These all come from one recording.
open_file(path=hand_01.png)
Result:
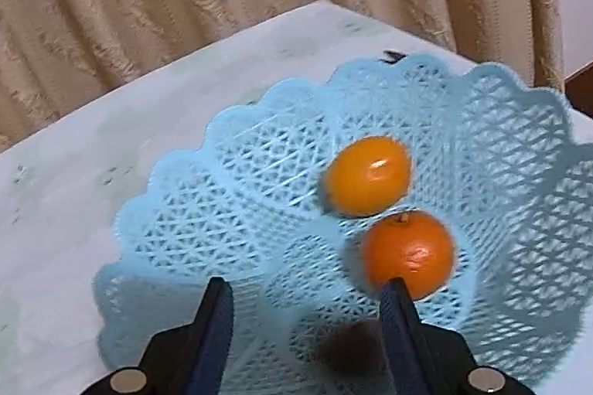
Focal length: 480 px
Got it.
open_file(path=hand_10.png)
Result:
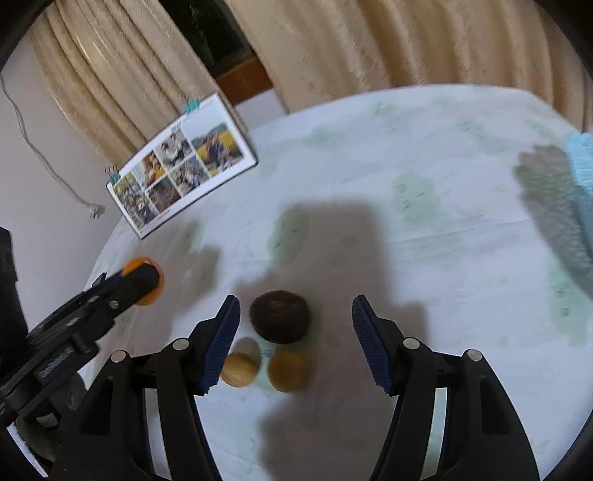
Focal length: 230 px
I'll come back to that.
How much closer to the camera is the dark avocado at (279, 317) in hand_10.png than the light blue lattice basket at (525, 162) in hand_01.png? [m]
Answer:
0.065 m
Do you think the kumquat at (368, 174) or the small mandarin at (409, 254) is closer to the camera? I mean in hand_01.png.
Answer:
the small mandarin
